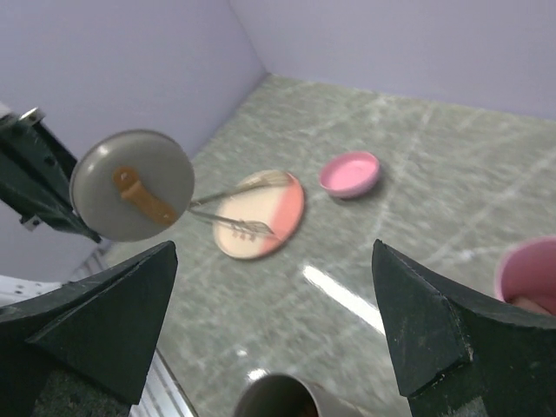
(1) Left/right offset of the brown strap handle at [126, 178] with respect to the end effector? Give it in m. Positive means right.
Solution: -0.129
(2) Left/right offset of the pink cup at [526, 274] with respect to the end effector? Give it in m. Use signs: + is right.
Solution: +0.259
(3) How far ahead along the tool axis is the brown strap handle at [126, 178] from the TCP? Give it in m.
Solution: 0.119
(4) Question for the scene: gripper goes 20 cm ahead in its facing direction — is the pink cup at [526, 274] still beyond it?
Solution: no
